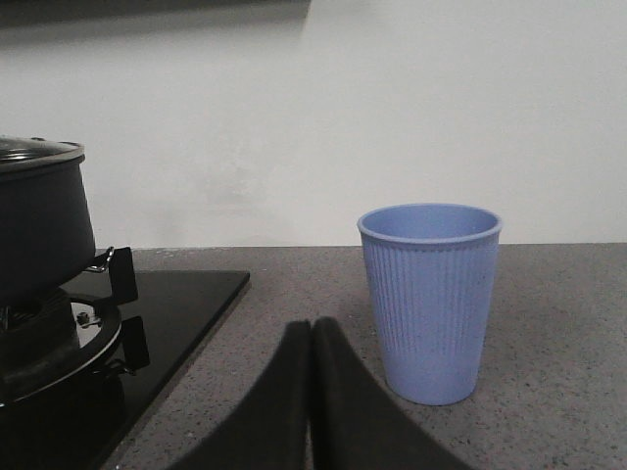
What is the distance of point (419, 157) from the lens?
537 mm

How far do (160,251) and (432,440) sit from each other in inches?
22.56

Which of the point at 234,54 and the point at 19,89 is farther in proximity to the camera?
the point at 19,89

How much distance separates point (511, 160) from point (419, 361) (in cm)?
32.6

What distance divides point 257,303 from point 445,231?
0.655 feet

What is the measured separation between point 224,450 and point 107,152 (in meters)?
0.590

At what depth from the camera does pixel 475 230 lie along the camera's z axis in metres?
0.291

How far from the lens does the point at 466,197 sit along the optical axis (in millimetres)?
540

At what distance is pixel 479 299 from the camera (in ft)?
0.859

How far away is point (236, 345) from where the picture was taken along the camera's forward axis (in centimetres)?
37.0

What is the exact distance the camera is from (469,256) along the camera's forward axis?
0.246m

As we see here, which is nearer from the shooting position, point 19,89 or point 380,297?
point 380,297

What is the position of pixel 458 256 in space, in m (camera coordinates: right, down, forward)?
(0.075, 0.016, 0.245)

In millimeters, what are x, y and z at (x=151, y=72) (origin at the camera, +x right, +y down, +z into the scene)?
(-183, -173, 557)

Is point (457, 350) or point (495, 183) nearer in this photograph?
point (457, 350)

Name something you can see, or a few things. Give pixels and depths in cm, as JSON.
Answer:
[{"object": "pale blue ribbed cup", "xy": [429, 298], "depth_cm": 25.6}, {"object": "grey speckled counter", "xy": [548, 323], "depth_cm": 37.3}]

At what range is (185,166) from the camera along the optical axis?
0.581m

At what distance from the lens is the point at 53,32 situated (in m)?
0.561
